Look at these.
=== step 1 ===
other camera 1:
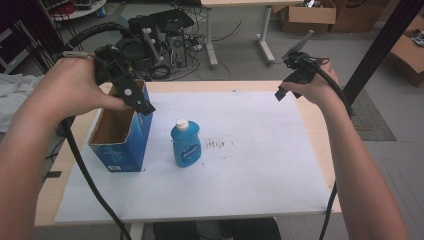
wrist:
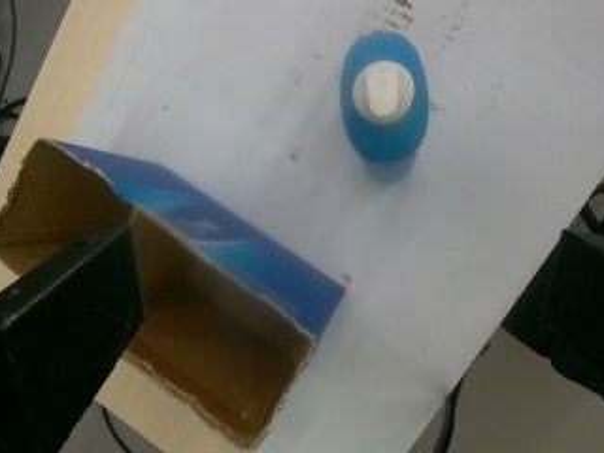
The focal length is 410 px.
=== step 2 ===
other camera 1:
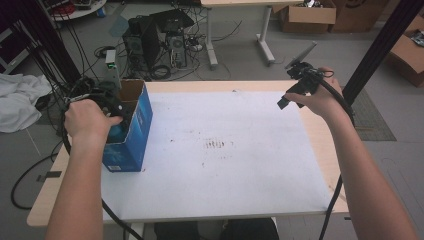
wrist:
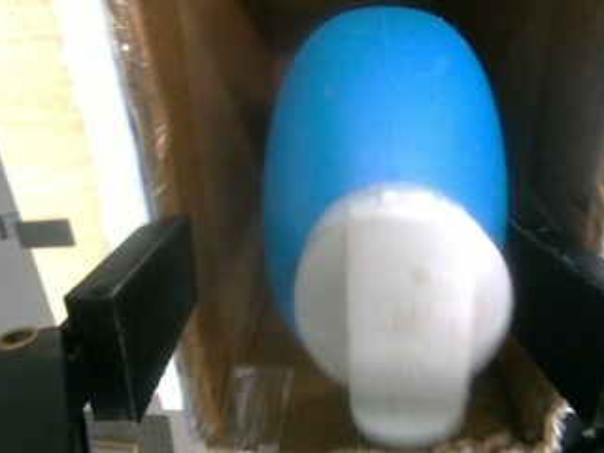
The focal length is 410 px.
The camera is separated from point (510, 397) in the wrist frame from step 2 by 0.115 m.
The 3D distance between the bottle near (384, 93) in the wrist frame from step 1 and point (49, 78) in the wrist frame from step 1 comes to 0.454 m.
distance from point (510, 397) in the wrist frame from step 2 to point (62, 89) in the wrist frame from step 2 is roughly 0.300 m
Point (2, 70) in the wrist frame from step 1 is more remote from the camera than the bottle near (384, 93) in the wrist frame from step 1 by 1.120 m.
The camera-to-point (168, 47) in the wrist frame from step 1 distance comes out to 0.446 m.
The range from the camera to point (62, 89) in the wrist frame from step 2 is 0.269 m.
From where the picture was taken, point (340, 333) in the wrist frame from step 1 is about 0.423 m away.
